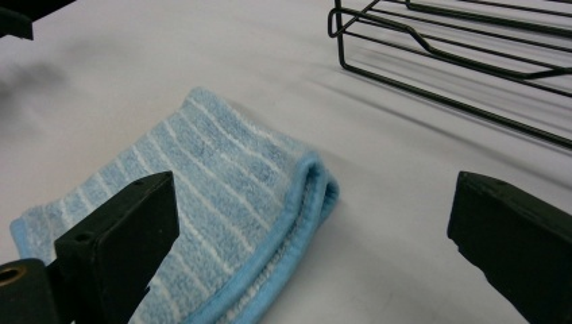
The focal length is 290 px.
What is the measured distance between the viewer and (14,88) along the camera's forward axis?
331 millimetres

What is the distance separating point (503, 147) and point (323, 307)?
5.51 inches

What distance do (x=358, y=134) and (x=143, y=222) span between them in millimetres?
155

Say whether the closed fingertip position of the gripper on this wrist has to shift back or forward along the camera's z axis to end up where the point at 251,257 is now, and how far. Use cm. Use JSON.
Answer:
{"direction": "forward", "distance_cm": 2.5}

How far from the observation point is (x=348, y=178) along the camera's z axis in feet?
0.59

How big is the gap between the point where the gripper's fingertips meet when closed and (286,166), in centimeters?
4.2

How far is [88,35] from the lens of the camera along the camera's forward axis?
384 mm

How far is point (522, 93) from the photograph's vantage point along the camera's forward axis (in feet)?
0.64

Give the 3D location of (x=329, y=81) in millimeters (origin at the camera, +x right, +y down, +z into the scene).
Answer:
(36, -65, 238)

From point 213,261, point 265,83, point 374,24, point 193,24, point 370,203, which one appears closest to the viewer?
point 213,261

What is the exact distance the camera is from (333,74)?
0.795 ft

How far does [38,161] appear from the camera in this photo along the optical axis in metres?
0.24

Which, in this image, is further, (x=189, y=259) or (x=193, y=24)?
(x=193, y=24)

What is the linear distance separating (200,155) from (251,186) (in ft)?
0.15

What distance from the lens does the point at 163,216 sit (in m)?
0.08

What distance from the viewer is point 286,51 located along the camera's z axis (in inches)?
10.82

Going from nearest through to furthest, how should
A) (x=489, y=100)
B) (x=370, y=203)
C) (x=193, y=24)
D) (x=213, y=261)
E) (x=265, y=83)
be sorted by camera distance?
(x=213, y=261) < (x=370, y=203) < (x=489, y=100) < (x=265, y=83) < (x=193, y=24)

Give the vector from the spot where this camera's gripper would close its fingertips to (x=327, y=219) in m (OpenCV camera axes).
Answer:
(0.015, 0.026, 0.053)

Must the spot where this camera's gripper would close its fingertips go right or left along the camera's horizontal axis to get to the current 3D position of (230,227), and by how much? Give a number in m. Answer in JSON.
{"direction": "left", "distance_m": 0.037}

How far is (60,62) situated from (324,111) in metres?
0.34

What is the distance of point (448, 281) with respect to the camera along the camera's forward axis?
135 mm

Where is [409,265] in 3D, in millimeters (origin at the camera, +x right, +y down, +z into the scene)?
(61, 51, 143)

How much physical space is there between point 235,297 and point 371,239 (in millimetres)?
74

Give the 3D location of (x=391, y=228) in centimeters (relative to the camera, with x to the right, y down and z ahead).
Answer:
(5.7, 3.6, 15.5)

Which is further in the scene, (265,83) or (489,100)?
(265,83)

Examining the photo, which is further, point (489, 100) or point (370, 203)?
point (489, 100)

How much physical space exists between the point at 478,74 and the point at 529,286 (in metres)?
0.19
